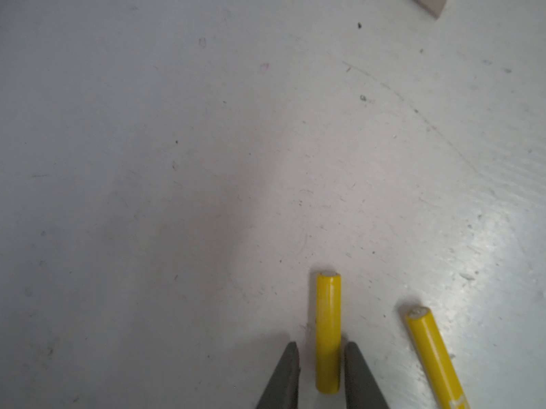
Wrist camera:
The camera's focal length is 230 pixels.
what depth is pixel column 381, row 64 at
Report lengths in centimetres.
9.4

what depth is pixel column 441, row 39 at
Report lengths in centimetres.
8.7

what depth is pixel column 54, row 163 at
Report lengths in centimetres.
14.2

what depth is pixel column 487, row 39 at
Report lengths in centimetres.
8.2

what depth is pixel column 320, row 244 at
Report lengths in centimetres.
9.5

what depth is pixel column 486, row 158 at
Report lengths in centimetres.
7.8

